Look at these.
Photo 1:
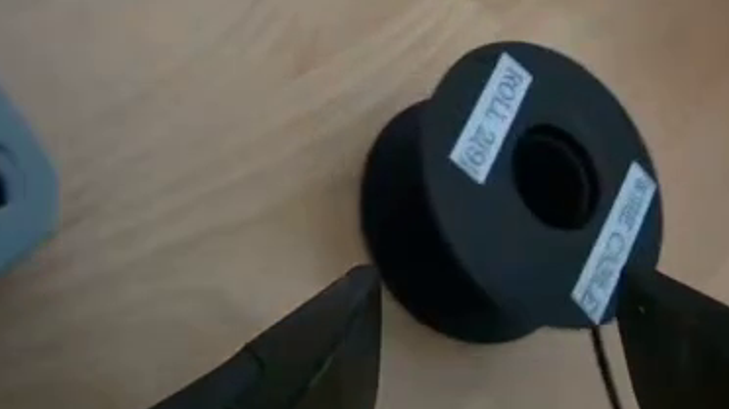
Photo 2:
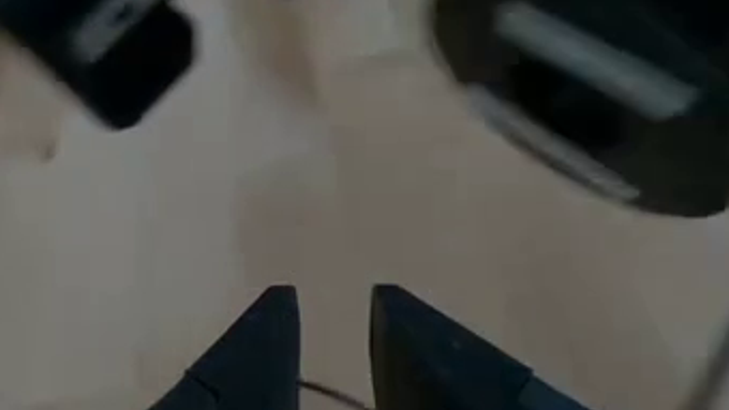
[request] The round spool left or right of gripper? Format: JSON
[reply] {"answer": "right"}
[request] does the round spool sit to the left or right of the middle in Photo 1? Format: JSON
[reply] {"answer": "right"}
